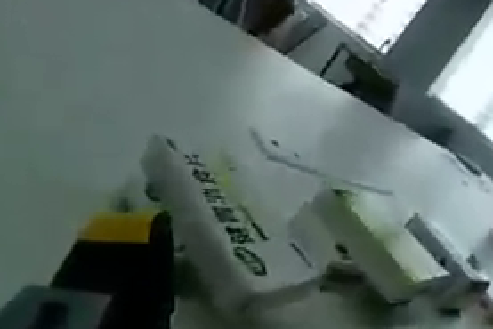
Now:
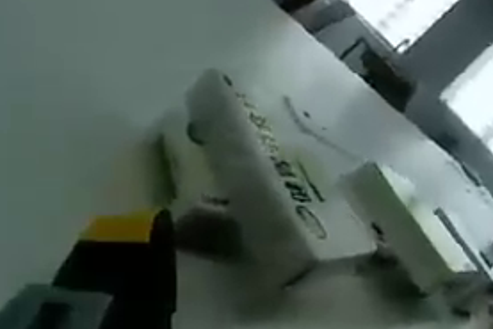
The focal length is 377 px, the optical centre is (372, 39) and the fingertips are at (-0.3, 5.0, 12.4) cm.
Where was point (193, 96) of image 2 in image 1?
[145, 163]
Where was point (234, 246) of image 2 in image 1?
[194, 284]
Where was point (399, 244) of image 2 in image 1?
[364, 260]
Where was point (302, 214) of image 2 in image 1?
[240, 255]
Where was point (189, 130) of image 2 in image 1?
[147, 190]
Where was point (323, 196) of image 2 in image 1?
[266, 234]
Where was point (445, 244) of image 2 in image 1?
[414, 255]
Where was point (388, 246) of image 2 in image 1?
[353, 263]
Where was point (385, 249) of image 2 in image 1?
[350, 267]
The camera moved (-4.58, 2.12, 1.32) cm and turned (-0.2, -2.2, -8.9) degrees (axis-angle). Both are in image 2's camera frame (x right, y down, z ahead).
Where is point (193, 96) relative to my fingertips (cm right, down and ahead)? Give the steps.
Same point in image 1: (145, 163)
Lens distortion: too large to triangulate
Estimated depth ≈ 19.3 cm
Right of the camera ≈ -10.1 cm
Down from the camera ≈ 3.2 cm
From the fingertips = (right, down, depth) − fingertips = (-10.1, 3.2, 19.3) − (-0.3, 5.0, 12.4) = (-9.8, -1.8, 6.9) cm
Between the fingers? no
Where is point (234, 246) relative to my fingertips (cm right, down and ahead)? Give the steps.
Same point in image 1: (194, 284)
Lens distortion: too large to triangulate
Estimated depth ≈ 16.8 cm
Right of the camera ≈ -7.3 cm
Down from the camera ≈ 10.9 cm
From the fingertips = (right, down, depth) − fingertips = (-7.3, 10.9, 16.8) − (-0.3, 5.0, 12.4) = (-7.0, 5.9, 4.4) cm
Between the fingers? no
